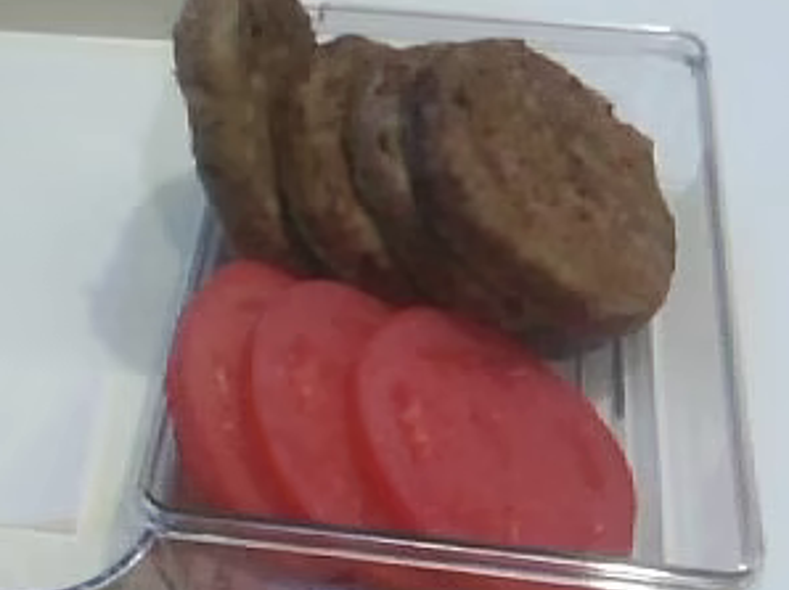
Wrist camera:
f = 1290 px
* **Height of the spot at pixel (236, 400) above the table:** 4.8 cm.
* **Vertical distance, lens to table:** 27.7 cm.
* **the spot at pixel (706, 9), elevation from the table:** 0.0 cm.
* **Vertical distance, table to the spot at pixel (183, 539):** 4.3 cm.
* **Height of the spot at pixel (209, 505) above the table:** 4.3 cm.
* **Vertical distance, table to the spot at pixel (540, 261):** 4.9 cm.
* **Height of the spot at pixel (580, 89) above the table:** 4.5 cm.
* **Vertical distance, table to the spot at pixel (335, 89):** 5.6 cm.
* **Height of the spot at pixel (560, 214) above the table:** 4.5 cm.
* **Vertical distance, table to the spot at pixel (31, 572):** 0.0 cm.
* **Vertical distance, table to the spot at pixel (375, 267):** 3.9 cm.
